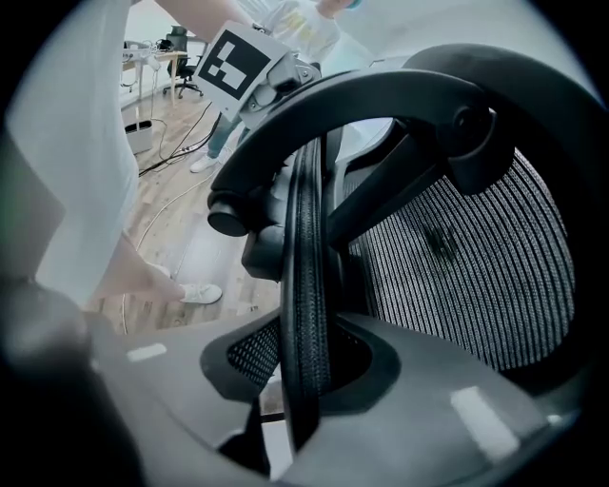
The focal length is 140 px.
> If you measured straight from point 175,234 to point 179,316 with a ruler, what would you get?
~54.6 centimeters
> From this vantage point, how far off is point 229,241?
Close to 101.4 centimeters.
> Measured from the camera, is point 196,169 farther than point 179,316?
yes
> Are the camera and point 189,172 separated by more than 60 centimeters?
yes
